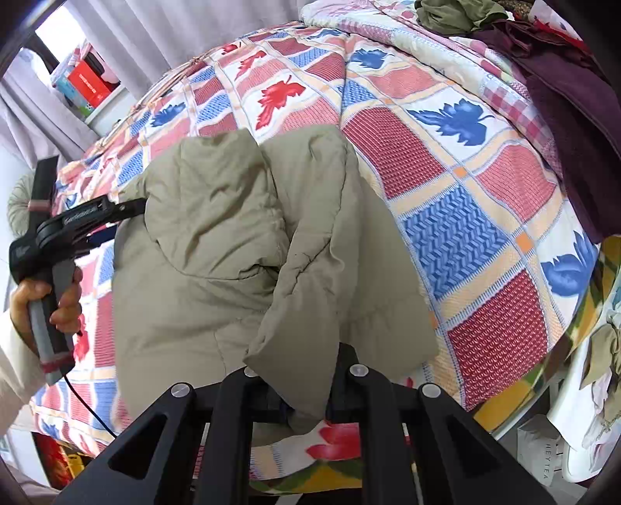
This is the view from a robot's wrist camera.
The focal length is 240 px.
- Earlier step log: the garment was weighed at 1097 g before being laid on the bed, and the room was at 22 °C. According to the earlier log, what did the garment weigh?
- 1097 g
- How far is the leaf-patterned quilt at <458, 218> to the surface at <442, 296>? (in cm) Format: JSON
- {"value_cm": 8.6}
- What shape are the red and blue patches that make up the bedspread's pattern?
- They are four-sided, like squares and rectangles.
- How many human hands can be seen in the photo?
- One hand
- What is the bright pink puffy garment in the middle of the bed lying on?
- The garment is olive-beige, not pink; it lies on a patchwork-patterned bedspread.
